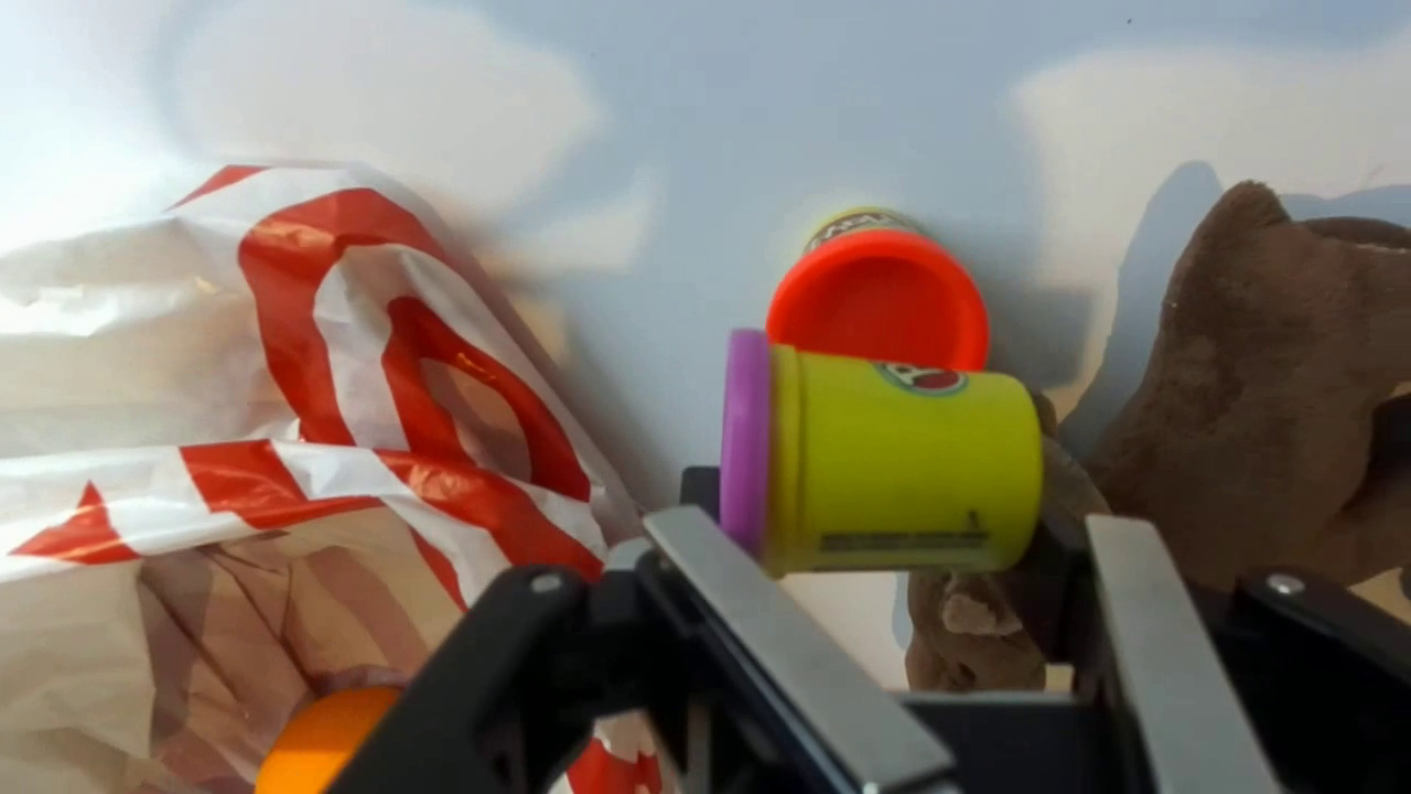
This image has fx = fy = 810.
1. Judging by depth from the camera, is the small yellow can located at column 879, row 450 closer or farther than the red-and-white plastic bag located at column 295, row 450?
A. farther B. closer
B
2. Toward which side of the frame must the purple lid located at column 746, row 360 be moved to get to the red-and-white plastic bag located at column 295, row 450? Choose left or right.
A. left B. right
A
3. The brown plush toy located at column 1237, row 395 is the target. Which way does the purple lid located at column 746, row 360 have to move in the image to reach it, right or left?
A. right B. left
A
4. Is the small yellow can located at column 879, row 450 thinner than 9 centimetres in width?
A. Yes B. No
A
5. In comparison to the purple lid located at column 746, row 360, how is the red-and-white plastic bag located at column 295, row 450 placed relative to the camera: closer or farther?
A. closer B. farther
B
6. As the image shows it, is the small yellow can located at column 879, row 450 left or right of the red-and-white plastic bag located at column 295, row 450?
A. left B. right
B
